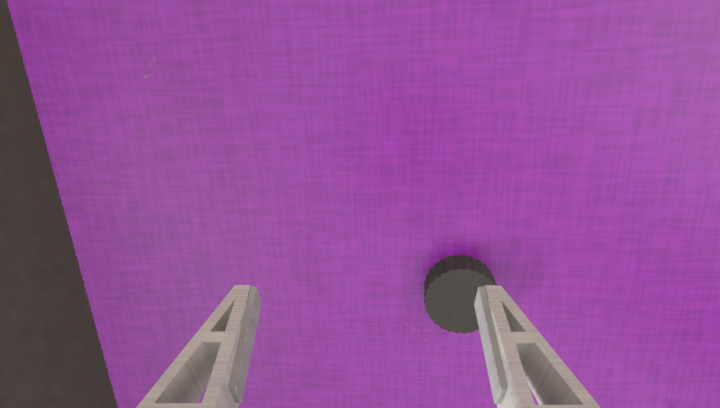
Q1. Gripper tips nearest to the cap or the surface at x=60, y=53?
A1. The cap.

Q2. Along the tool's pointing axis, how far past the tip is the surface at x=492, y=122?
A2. 12.7 cm.

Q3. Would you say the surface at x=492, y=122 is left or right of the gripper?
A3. Right.

